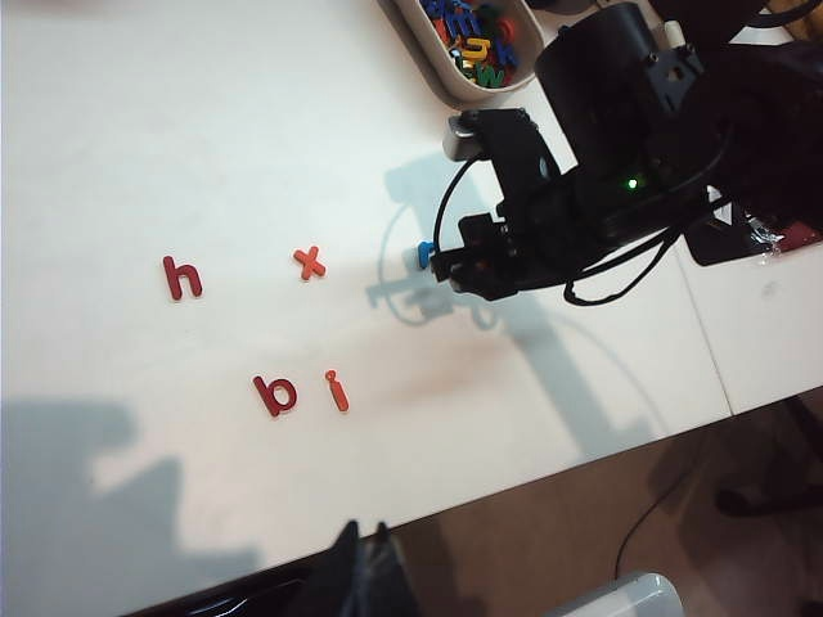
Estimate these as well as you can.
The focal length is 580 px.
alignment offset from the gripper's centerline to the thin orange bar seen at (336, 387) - left by 59 millimeters and down by 188 millimeters
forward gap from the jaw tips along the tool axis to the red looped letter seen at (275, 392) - 278 millimeters
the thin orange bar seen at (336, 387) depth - 444 millimeters
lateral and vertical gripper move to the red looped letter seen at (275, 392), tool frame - left by 101 millimeters and down by 180 millimeters
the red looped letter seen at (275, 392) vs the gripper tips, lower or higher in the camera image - higher
